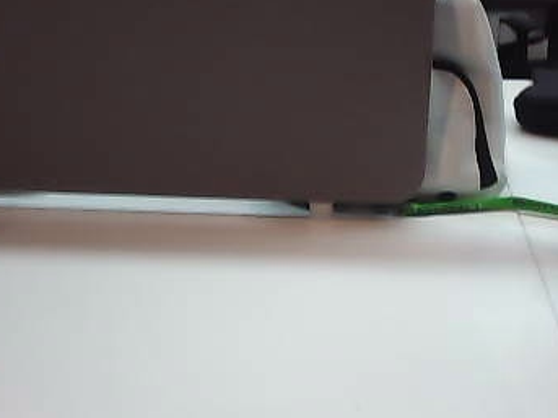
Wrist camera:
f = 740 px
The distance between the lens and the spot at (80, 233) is 73 centimeters.
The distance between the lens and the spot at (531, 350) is 51 centimeters.
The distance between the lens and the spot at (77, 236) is 72 centimeters.
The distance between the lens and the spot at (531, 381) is 47 centimeters.
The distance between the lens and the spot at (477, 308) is 57 centimeters.
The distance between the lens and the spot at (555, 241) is 69 centimeters.
